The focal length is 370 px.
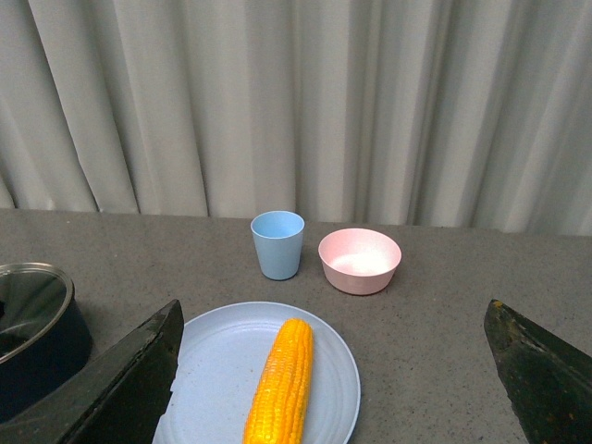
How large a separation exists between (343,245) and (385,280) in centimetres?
10.7

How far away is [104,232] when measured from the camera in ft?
2.235

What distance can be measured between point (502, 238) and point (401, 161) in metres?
0.226

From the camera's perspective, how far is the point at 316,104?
61.3cm

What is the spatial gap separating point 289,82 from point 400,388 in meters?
0.469

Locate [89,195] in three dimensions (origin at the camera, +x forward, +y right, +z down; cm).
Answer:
(73.9, -41.9, -6.3)

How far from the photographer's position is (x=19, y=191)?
75.2 centimetres

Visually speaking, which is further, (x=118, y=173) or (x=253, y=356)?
(x=118, y=173)

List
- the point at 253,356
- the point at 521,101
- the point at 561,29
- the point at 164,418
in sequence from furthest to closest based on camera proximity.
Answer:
the point at 521,101 → the point at 561,29 → the point at 253,356 → the point at 164,418

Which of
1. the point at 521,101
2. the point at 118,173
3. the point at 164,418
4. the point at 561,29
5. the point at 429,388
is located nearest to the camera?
the point at 164,418

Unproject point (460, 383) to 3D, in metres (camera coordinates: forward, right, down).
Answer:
(0.395, 0.177, 0.169)

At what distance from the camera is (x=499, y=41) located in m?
0.528

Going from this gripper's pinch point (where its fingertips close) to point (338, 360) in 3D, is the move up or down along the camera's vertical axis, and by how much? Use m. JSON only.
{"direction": "down", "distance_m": 0.124}

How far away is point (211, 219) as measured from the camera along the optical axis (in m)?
0.713

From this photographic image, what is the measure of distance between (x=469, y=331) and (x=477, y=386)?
0.079 m

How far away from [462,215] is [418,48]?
309 mm

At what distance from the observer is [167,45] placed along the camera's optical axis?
56.5 centimetres

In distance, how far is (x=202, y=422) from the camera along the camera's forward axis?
358 mm

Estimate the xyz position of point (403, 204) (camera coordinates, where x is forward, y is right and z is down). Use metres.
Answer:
(0.682, 0.199, -0.040)

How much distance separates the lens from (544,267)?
0.571 metres

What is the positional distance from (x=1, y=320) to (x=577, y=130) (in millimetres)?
880

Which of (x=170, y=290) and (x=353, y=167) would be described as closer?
(x=170, y=290)

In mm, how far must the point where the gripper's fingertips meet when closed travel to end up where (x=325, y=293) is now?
432

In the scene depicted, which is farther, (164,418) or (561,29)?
(561,29)

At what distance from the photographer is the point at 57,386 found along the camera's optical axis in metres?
0.386

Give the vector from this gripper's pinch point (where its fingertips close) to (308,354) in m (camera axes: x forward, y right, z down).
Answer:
(0.284, 0.005, 0.111)

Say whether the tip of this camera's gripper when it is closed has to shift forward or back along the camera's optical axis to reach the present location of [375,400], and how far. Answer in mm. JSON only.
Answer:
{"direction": "forward", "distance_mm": 279}
